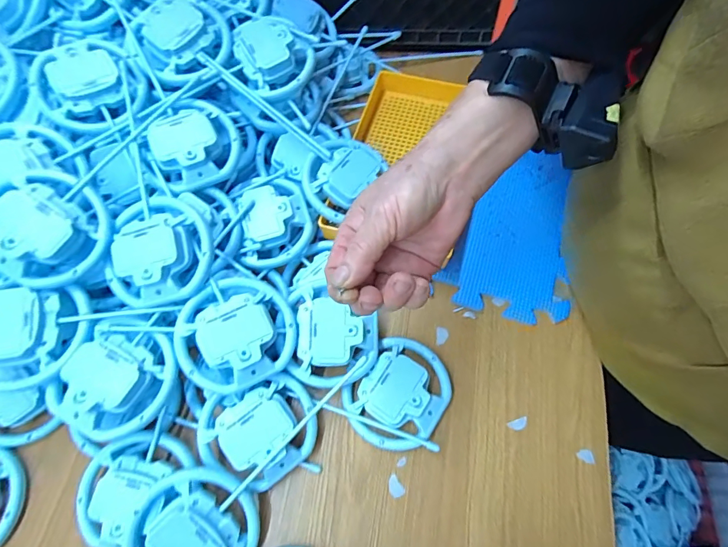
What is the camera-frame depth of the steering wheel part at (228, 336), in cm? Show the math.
Edges: (172, 335), (297, 335)
Actual span across the view ≈ 11.3 cm
Apparent span = 297 - 172 = 125 px
Focal length ≈ 400 px
Distance from the camera = focal length × actual span / apparent span = 400 × 11.3 / 125 = 36.2 cm
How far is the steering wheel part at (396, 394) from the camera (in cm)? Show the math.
Edges: (396, 337), (396, 451)
Actual span across the view ≈ 11.1 cm
Apparent span = 451 - 337 = 114 px
Distance from the camera = focal length × actual span / apparent span = 400 × 11.1 / 114 = 38.9 cm
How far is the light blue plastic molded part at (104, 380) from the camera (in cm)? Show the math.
Edges: (163, 333), (84, 438)
Actual span across the view ≈ 11.3 cm
Apparent span = √((163 - 84)² + (438 - 333)²) = 131 px
Distance from the camera = focal length × actual span / apparent span = 400 × 11.3 / 131 = 34.5 cm
